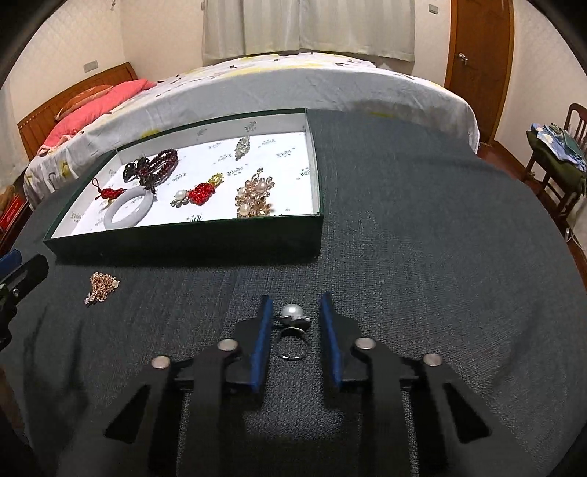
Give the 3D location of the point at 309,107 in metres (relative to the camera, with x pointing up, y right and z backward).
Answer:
(0.292, 0.027, -0.409)

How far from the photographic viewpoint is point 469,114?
35.2cm

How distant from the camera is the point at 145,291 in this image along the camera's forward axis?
0.449ft

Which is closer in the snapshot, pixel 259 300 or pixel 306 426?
pixel 306 426

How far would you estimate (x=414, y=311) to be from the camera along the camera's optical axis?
0.12 metres

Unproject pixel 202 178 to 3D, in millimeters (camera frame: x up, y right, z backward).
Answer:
(73, -101, -220)

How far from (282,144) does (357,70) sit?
29.8 cm

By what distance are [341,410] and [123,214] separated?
0.27 m

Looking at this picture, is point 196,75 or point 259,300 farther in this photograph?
point 196,75

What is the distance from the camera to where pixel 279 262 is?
149mm

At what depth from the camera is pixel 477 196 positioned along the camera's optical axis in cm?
18.7

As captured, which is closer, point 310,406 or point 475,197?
point 310,406

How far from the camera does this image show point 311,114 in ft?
1.19

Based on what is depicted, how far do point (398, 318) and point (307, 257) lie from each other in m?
0.07

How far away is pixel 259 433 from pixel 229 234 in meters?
0.12

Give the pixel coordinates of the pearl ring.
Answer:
(291,322)

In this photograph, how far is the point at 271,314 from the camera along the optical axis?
0.11 meters

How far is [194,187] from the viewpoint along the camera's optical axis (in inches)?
8.25
